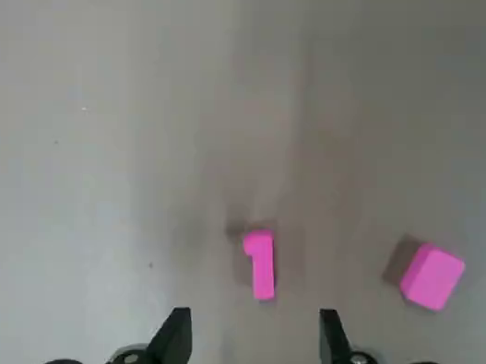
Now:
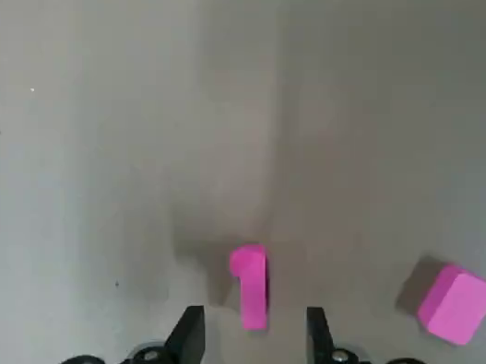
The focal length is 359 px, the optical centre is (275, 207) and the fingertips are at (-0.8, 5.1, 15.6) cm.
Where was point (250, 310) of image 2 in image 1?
[260, 284]
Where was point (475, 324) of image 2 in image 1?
[446, 293]
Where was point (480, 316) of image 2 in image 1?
[450, 286]
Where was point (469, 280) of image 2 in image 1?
[441, 256]
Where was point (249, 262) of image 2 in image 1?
[259, 244]
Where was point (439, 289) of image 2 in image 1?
[417, 264]
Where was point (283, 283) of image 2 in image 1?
[288, 261]
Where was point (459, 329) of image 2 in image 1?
[434, 297]
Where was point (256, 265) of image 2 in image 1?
[265, 246]
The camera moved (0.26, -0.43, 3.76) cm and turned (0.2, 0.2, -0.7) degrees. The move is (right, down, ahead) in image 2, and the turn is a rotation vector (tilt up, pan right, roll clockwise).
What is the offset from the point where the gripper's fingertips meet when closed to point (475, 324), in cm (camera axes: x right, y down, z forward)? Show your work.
Same point in image 1: (446, 293)
Lens distortion: small
Corrected for the turn = (446, 293) rotated by (-0.2, -0.2, 0.7) degrees = (444, 296)
Parallax in x = 444 - 475 = -31 px
Pixels from centre = 444 - 275 = 169 px
Depth = (focal length × move right - pixels from centre × move ahead) / parallax = (359 × 0.26 - 169 × 3.76) / (-31) = (93.34 - 635.44) / (-31) = -542.1 / (-31) = 17.5 cm
Right of the camera ≈ 9.9 cm
Down from the camera ≈ 5.8 cm
From the fingertips = (right, down, depth) - fingertips = (9.9, 5.8, 17.5) - (-0.8, 5.1, 15.6) = (10.7, 0.7, 1.9) cm
Would closing now pinch that exact spot? no
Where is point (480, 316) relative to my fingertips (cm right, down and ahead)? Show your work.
Same point in image 1: (450, 286)
Lens distortion: small
Corrected for the turn = (450, 286) rotated by (-0.2, -0.2, 0.7) degrees = (448, 289)
Parallax in x = 448 - 480 = -32 px
Pixels from centre = 448 - 275 = 173 px
Depth = (focal length × move right - pixels from centre × move ahead) / parallax = (359 × 0.26 - 173 × 3.76) / (-32) = (93.34 - 650.48) / (-32) = -557.14 / (-32) = 17.4 cm
Right of the camera = (x - centre x) × depth / focal length = (480 - 275) × 17.4 / 359 = 9.9 cm
Down from the camera = (y - centre y) × depth / focal length = (316 - 207) × 17.4 / 359 = 5.3 cm
From the fingertips = (right, down, depth) - fingertips = (9.9, 5.3, 17.4) - (-0.8, 5.1, 15.6) = (10.7, 0.2, 1.8) cm
Would closing now pinch that exact spot? no
